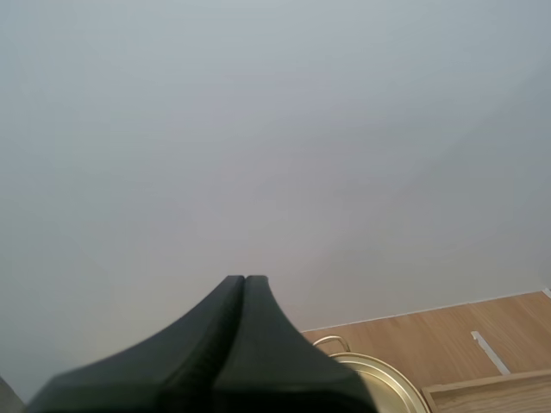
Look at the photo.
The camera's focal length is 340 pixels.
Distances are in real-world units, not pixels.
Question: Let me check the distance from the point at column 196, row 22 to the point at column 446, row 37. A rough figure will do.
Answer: 28 cm.

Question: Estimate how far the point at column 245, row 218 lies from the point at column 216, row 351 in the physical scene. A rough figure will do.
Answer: 40 cm.

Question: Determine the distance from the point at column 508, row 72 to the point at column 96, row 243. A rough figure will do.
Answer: 58 cm.

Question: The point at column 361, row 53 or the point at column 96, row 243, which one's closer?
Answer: The point at column 361, row 53.

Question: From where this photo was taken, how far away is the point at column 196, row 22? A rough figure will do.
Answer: 35 cm.

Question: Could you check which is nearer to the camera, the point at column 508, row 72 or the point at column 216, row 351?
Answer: The point at column 216, row 351.

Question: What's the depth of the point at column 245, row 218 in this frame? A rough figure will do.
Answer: 47 cm.

